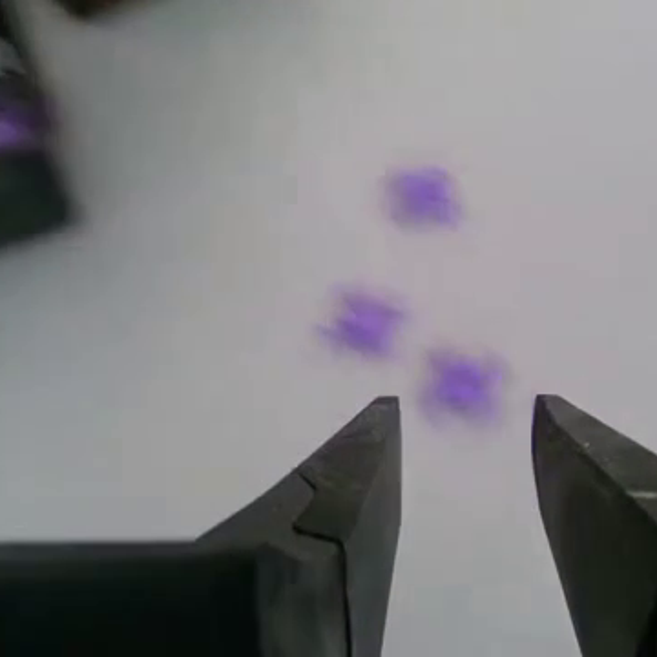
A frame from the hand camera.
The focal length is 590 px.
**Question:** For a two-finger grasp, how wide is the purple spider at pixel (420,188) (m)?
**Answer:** about 0.027 m

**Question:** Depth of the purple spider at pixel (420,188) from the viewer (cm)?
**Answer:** about 24.8 cm

